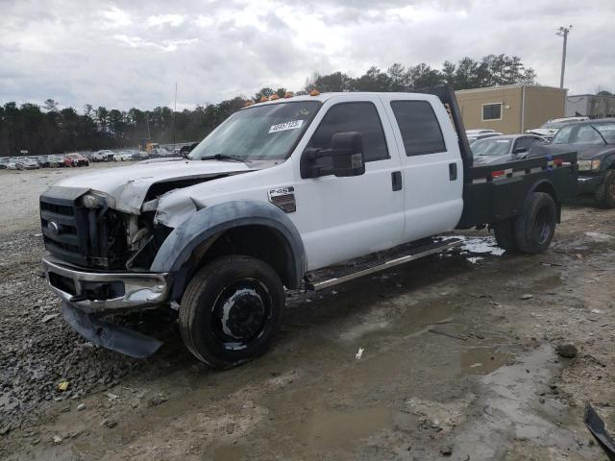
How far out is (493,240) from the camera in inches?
311

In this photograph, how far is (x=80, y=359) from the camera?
410 centimetres

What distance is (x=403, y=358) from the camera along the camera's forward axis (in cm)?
388

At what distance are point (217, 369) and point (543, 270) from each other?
423 centimetres

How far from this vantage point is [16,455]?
2.93 meters

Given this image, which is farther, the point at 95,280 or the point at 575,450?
the point at 95,280

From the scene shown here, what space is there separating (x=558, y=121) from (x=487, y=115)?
24.9 feet

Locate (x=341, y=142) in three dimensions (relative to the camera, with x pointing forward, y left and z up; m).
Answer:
(3.90, -0.26, 0.67)

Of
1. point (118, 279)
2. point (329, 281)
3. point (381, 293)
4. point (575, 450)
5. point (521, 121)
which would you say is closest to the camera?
point (575, 450)

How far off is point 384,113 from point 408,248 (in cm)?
173

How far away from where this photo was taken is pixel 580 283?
5.52 meters

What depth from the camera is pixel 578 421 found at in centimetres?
295

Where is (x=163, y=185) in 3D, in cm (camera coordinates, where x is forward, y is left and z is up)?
(362, 102, 32)

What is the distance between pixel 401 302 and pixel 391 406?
6.75ft

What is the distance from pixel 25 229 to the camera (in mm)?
10516

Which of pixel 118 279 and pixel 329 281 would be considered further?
pixel 329 281

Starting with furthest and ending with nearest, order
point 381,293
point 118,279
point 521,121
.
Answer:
point 521,121 > point 381,293 > point 118,279

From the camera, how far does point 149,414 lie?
10.8 feet

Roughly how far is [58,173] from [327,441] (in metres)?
38.4

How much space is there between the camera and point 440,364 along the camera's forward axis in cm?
376

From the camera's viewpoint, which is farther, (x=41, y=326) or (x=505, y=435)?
(x=41, y=326)

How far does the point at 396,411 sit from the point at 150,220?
6.72ft

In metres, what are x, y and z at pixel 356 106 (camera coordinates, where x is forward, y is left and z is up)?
(4.80, -0.47, 1.17)
